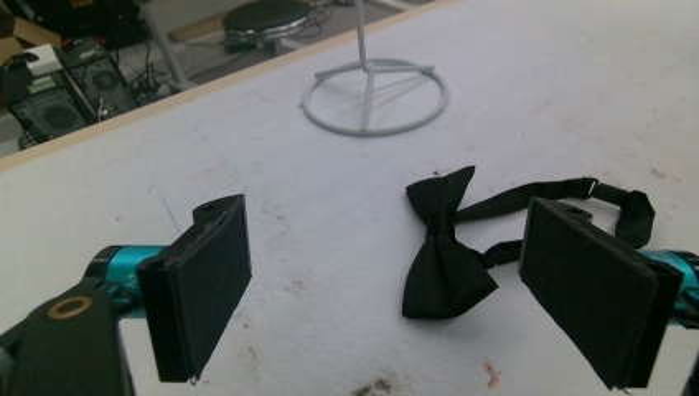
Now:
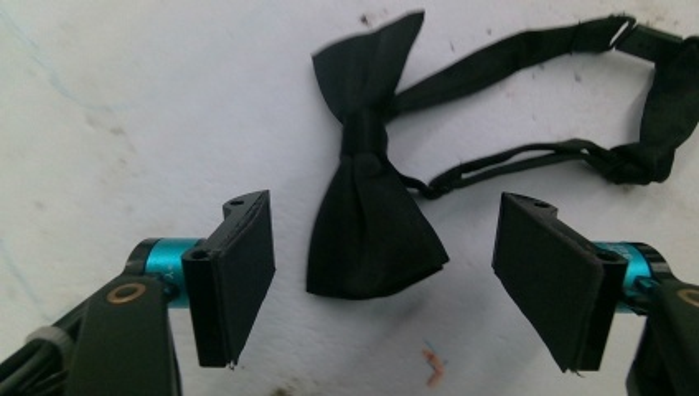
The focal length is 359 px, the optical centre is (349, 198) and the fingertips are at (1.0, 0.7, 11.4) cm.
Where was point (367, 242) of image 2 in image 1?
[445, 283]
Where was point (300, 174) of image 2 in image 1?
[397, 250]
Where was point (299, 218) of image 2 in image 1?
[396, 274]
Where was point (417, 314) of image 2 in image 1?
[478, 339]
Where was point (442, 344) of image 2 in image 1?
[497, 360]
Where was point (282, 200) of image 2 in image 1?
[385, 264]
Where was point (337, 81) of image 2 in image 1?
[423, 197]
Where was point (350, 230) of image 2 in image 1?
[433, 276]
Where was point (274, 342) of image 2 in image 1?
[378, 348]
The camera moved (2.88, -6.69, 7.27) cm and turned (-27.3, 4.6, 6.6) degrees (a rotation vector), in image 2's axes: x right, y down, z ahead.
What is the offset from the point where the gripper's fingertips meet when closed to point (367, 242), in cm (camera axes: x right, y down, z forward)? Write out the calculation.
Same point in image 1: (445, 283)
Lens distortion: small
Corrected for the turn = (445, 283) rotated by (27.3, -4.6, -6.6) degrees = (414, 99)
Disparity in y = 99 − 242 = -143 px
Pixels from centre = 99 − 198 = -99 px
Depth = (focal length × move down − pixels from centre × move ahead) / disparity = (359 × (-6.69) − (-99) × 7.27) / (-143) = (-2401.71 − (-719.73)) / (-143) = -1681.98 / (-143) = 11.8 cm
Right of the camera = (x − centre x) × depth / focal length = (367 − 349) × 11.8 / 359 = 0.6 cm
Down from the camera = (y − centre y) × depth / focal length = (242 − 198) × 11.8 / 359 = 1.4 cm
From the fingertips = (right, down, depth) − fingertips = (0.6, 1.4, 11.8) − (1.0, 0.7, 11.4) = (-0.4, 0.7, 0.4) cm
Between the fingers? yes
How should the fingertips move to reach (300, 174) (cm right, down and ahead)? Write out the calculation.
Same point in image 1: (397, 250)
Lens distortion: small
Corrected for the turn = (397, 250) rotated by (27.3, -4.6, -6.6) degrees = (365, 70)
Disparity in y = 70 − 174 = -104 px
Pixels from centre = 70 − 198 = -128 px
Depth = (focal length × move down − pixels from centre × move ahead) / disparity = (359 × (-6.69) − (-128) × 7.27) / (-104) = (-2401.71 − (-930.56)) / (-104) = -1471.15 / (-104) = 14.1 cm
Right of the camera = (x − centre x) × depth / focal length = (300 − 349) × 14.1 / 359 = -1.9 cm
Down from the camera = (y − centre y) × depth / focal length = (174 − 198) × 14.1 / 359 = -0.9 cm
From the fingertips = (right, down, depth) − fingertips = (-1.9, -0.9, 14.1) − (1.0, 0.7, 11.4) = (-2.9, -1.6, 2.7) cm
Between the fingers? no
